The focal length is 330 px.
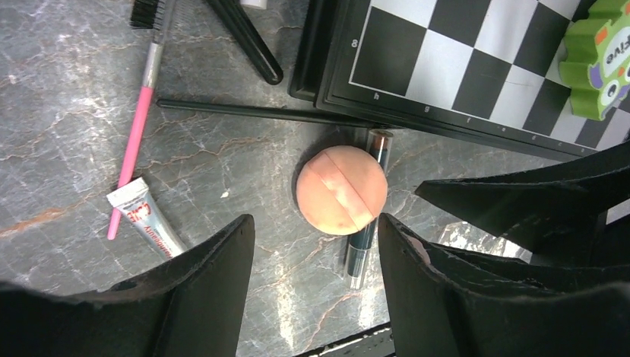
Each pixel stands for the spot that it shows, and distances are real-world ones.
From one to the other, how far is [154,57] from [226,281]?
0.111m

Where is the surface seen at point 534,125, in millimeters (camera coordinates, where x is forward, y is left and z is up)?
(229, -155, 37)

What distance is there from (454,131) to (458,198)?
41 mm

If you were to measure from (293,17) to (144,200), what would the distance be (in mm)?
125

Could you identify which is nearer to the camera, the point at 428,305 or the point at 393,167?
the point at 428,305

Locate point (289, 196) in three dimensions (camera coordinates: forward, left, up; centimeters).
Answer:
(21.4, 1.6, -1.1)

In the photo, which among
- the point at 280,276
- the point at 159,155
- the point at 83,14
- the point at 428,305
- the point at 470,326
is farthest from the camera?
the point at 280,276

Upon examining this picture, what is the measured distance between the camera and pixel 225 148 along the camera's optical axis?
18.6 centimetres

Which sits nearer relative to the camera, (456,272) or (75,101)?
(456,272)

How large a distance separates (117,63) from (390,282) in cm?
15.3

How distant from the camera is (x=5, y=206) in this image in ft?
0.508

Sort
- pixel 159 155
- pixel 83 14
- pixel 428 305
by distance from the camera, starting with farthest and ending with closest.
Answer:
pixel 159 155 → pixel 83 14 → pixel 428 305

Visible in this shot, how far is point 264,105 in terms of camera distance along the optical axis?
18.6 cm

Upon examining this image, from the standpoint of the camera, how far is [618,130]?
0.907 ft

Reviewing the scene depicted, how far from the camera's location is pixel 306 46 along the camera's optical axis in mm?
178

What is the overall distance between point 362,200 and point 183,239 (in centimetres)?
11.1

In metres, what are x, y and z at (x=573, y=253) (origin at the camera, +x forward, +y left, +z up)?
(0.162, -0.130, -0.037)

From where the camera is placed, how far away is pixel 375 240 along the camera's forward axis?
10.32 inches

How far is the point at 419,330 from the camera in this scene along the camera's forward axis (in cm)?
8.7

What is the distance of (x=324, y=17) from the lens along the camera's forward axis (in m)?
0.158

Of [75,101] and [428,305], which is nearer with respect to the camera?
[428,305]

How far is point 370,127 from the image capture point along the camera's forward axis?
0.218 m

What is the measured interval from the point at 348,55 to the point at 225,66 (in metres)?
0.064
